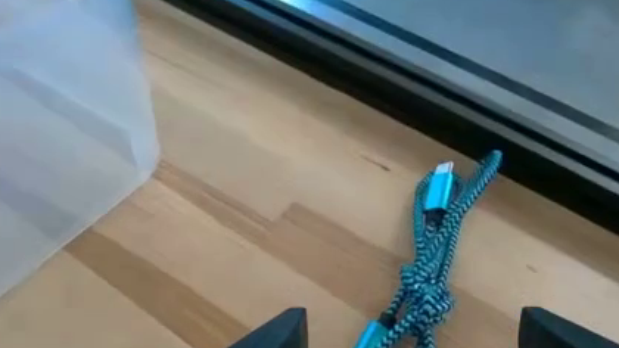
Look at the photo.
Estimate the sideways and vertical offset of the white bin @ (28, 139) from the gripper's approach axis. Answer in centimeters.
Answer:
Shift 11.4 centimeters to the left and 3.6 centimeters up.
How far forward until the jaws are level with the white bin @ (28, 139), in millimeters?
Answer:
47 millimeters ahead.
